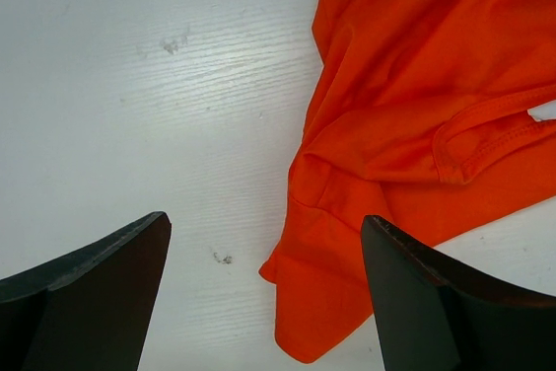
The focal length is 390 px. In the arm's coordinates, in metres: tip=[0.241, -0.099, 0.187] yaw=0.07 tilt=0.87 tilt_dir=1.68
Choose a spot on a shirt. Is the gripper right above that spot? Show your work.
Shirt: at (439, 103)
Where the gripper would land: (281, 196)
Offset right in the image ≈ 0.113 m
Offset up in the image ≈ 0.068 m
Image right, in the arm's axes = (cos(yaw), sin(yaw)) = (cos(0.07), sin(0.07)) = (0.998, 0.070)
Image up, in the arm's axes = (-sin(yaw), cos(yaw)) = (-0.070, 0.998)
Move = offset right × image right + offset up × image up = 0.113 × (0.998, 0.070) + 0.068 × (-0.070, 0.998) = (0.108, 0.076) m
New position = tip + move = (0.241, -0.099) + (0.108, 0.076) = (0.349, -0.023) m
Length of the move = √(0.108² + 0.076²) = 0.132 m
Lined up (within 0.02 m)? 0.132 ≥ 0.02, so no
